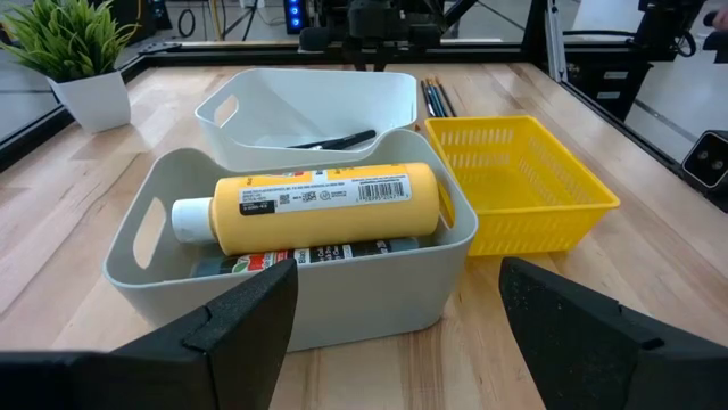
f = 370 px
**For the white cap at (190, 210) to come late in a sideways sweep across the picture, which side should the sweep start on, left or right?**
Right.

**Looking from the camera, on which side of the white cap at (190, 210) would you fail to find the yellow bottle at (339, 205), right or left?**
Left.

